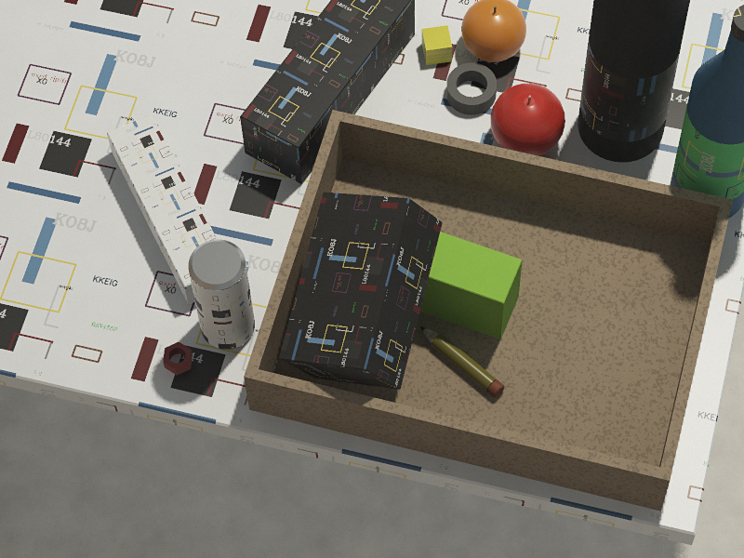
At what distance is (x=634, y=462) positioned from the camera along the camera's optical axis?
1.889 m

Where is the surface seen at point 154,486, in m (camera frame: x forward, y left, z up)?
(2.761, 0.286, -0.274)

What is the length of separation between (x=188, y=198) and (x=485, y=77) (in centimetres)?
33.4

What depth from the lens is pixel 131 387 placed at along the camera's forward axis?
6.612 ft

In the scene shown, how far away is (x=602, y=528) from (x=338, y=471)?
1.157 ft

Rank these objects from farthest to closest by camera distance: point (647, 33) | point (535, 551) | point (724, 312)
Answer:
point (535, 551) → point (724, 312) → point (647, 33)

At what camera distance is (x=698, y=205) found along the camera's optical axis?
201.9 cm

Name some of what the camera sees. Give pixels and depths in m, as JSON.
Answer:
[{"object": "cube", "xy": [436, 45], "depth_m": 2.158}]

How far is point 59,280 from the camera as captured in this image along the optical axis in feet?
6.792

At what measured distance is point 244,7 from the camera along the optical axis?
2.217 meters

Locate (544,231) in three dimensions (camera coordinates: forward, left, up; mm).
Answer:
(2083, -171, 48)

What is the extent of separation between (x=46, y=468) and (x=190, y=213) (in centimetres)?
82.3

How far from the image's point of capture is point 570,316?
203.8 cm

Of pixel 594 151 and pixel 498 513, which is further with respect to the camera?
pixel 498 513

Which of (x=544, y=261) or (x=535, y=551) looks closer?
(x=544, y=261)

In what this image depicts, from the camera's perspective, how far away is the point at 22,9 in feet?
7.286

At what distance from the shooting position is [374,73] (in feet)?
7.032

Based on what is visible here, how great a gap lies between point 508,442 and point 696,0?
581 mm
